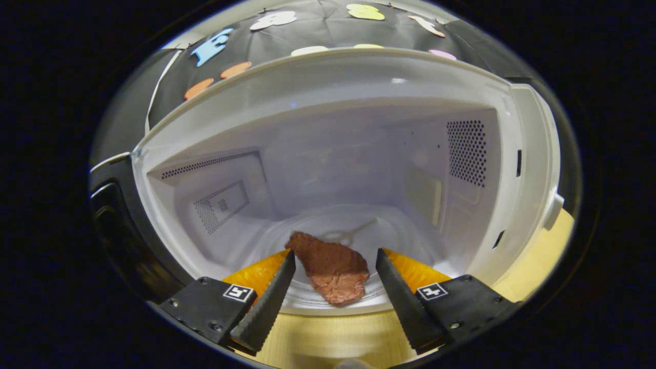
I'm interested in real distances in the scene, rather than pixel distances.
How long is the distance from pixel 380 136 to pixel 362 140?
0.124 ft

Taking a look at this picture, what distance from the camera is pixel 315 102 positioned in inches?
2.54

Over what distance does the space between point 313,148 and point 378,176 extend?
153 mm

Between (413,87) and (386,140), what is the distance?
0.263m

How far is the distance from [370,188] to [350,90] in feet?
1.016

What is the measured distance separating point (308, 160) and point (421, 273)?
0.307 metres

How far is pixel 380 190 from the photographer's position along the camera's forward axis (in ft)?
1.163

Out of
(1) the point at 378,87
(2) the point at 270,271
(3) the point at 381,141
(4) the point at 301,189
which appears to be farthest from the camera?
(4) the point at 301,189

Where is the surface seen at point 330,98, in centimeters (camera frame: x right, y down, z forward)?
(0.0, -4.6, 6.3)

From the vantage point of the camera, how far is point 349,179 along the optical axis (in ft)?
1.161

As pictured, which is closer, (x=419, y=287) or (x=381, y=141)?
(x=419, y=287)

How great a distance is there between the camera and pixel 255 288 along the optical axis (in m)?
0.072

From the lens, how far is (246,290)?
0.061 meters

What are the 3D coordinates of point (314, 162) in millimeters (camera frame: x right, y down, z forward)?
(-33, -62, 342)

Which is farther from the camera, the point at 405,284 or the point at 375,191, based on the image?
the point at 375,191

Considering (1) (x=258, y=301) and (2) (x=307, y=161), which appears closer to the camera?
(1) (x=258, y=301)

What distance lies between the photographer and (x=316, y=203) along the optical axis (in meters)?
0.383

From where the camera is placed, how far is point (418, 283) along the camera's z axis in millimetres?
70

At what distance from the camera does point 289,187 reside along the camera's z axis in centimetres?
36.9

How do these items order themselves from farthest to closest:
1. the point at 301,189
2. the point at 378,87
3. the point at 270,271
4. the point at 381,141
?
the point at 301,189 → the point at 381,141 → the point at 270,271 → the point at 378,87

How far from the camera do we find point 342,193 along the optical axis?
36.9 centimetres

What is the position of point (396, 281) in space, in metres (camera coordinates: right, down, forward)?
(0.042, 0.066, 0.080)

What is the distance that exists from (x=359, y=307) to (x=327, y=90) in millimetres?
191
